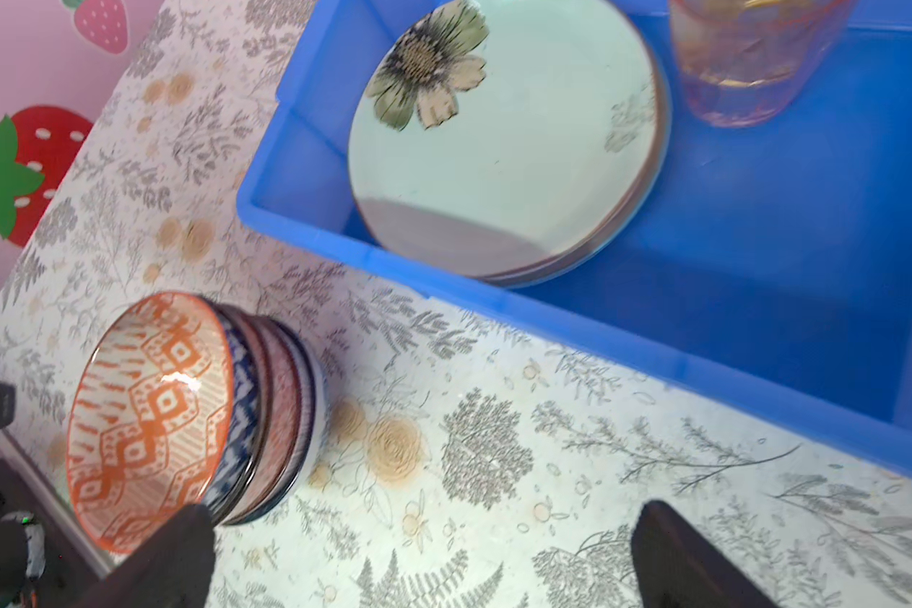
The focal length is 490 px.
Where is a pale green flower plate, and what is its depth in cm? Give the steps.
Location: (511, 124)
Opposite edges: (370, 81), (656, 176)
Size in the image = √((656 - 370)² + (176 - 81)²) = 301 px
Actual size ≈ 20.2 cm
Distance from the camera = focal length × actual size / size in the image = 490 × 20.2 / 301 = 32.9 cm
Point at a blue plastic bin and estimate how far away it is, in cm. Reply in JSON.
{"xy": [862, 271], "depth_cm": 24.4}
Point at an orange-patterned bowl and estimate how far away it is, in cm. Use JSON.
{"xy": [154, 395], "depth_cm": 29.6}
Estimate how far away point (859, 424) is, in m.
0.16
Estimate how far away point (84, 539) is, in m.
0.39
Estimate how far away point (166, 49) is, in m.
0.56
